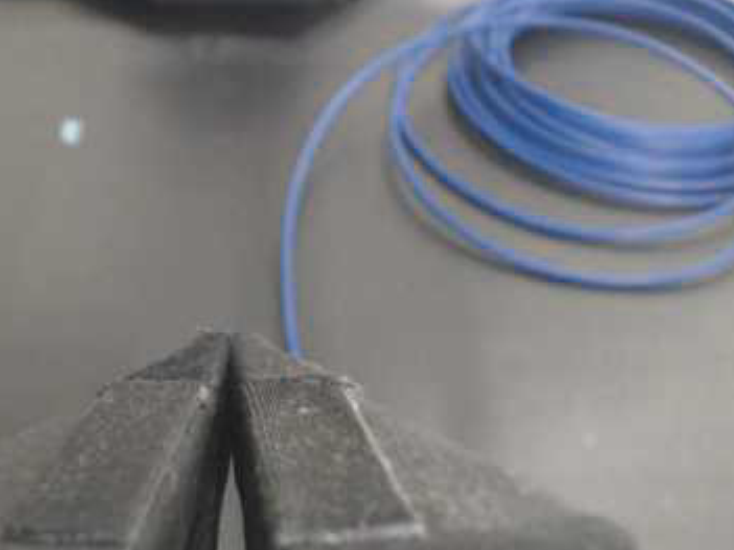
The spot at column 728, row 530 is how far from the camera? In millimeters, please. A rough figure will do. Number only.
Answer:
398
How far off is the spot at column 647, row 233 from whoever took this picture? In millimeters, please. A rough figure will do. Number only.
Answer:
496
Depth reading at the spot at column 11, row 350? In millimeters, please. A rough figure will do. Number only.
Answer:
433
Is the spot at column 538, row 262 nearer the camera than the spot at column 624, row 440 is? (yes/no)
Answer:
no
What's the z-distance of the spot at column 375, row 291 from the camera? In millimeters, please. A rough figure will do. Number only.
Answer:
471
